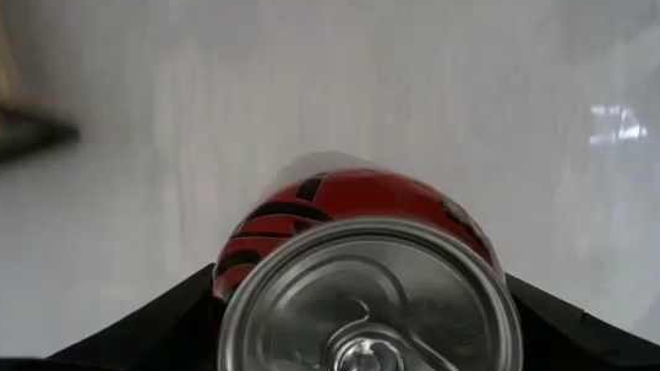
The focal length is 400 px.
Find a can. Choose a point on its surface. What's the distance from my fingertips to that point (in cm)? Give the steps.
Where the fingertips would meet: at (336, 280), depth ~ 11.0 cm
Can: at (371, 341), depth ~ 7.2 cm
Ahead = object depth - fingertip depth = 7.2 - 11.0 = -3.8 cm
Right of the fingertips ~ 0.3 cm
Down from the fingertips ~ 0.5 cm
Straight-line distance = sqrt(ahead**2 + right**2 + down**2) = sqrt((-3.8)**2 + 0.3**2 + 0.5**2) = 3.8 cm
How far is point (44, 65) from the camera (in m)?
0.210
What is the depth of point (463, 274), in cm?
7.3
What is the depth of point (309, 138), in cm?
21.4
